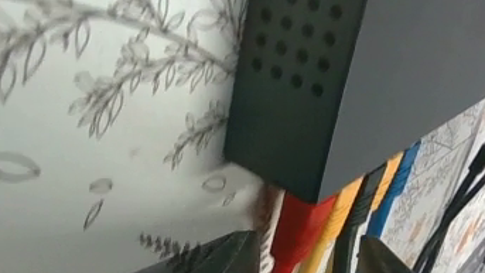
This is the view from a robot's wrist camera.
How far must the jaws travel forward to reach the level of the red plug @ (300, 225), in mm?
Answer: 6 millimeters
